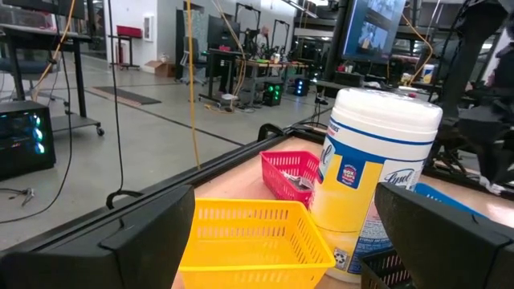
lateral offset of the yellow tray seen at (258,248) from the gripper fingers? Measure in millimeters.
left: 12 mm

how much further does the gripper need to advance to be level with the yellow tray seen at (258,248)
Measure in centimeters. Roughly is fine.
around 17 cm

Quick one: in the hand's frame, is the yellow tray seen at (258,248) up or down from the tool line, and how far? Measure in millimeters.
down: 176 mm

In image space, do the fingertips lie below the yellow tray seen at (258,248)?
no

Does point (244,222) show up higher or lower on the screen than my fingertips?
lower

